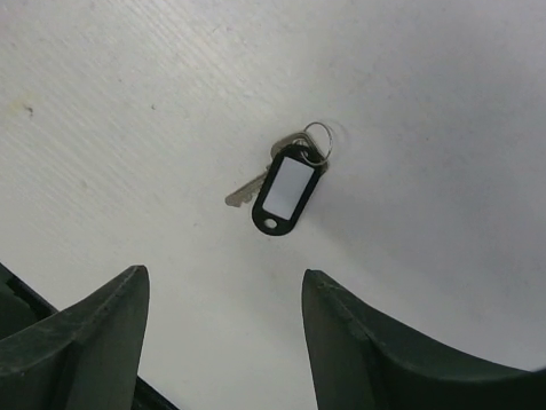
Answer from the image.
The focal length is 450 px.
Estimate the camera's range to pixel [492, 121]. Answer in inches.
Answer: 7.2 in
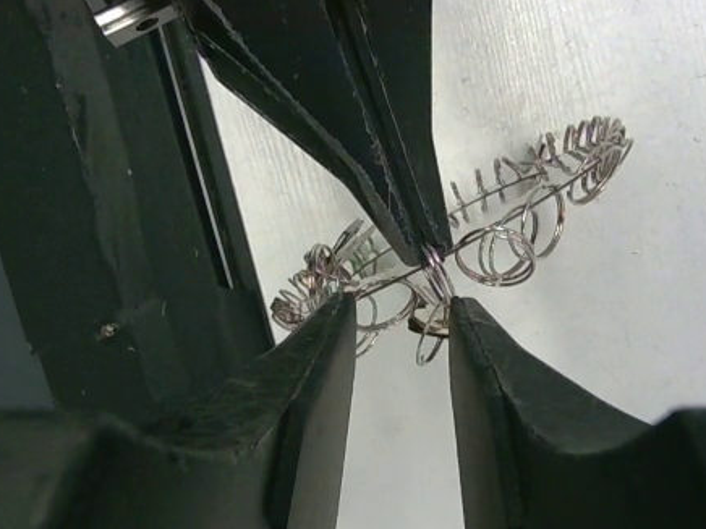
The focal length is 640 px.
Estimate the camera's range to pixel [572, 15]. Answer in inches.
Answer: 13.4 in
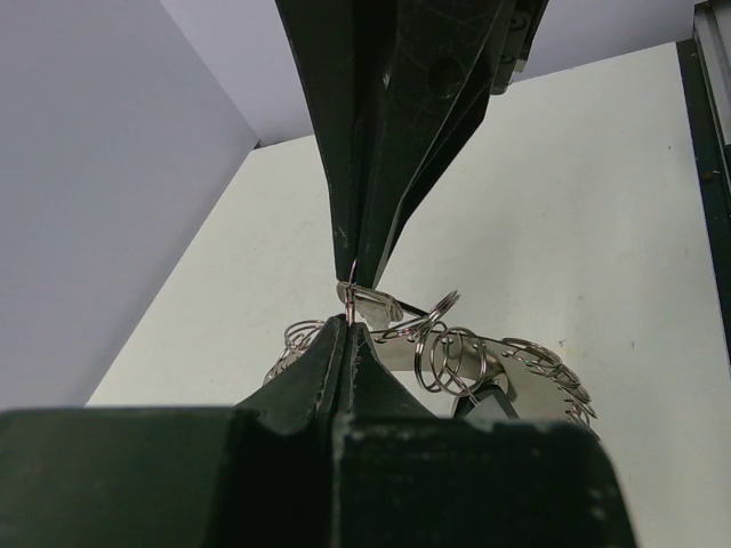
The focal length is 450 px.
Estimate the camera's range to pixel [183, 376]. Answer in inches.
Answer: 21.7 in
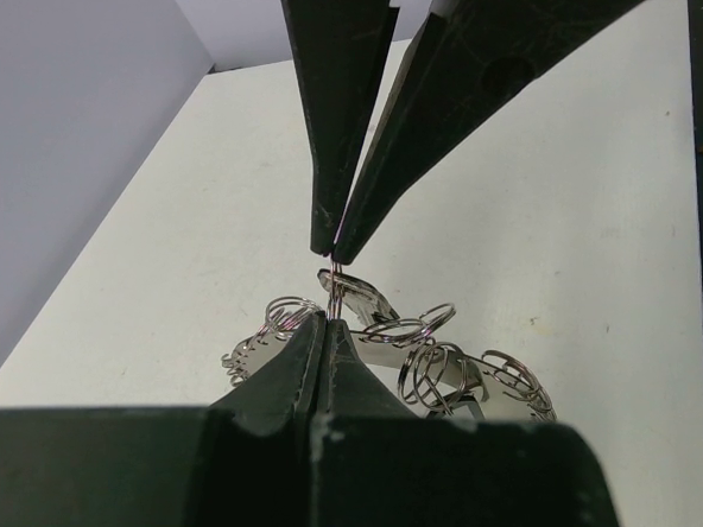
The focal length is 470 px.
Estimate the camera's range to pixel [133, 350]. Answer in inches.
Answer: 19.4 in
